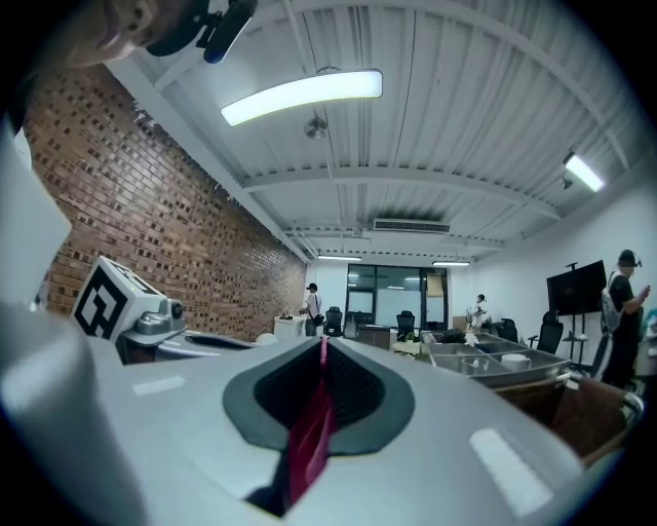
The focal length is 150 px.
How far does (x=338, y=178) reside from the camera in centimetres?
195.2

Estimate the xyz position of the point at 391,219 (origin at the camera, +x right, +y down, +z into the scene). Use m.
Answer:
(1.149, -0.381, 2.748)

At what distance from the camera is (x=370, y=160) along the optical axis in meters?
1.847

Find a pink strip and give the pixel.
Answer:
(307,441)

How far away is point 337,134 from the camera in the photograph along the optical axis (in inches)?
61.98

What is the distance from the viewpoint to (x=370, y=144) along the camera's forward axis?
163.7cm

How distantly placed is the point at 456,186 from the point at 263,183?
8.868 ft

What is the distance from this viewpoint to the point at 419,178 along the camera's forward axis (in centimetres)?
178.2

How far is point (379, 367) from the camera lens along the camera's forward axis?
0.220 ft

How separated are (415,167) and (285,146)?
5.530 ft

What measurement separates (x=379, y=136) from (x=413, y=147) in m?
0.444

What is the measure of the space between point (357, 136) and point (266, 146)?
3.640ft

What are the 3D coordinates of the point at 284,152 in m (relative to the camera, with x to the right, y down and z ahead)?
(-0.560, -1.102, 1.790)

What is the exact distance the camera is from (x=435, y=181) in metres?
1.739

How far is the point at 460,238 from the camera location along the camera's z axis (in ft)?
9.764
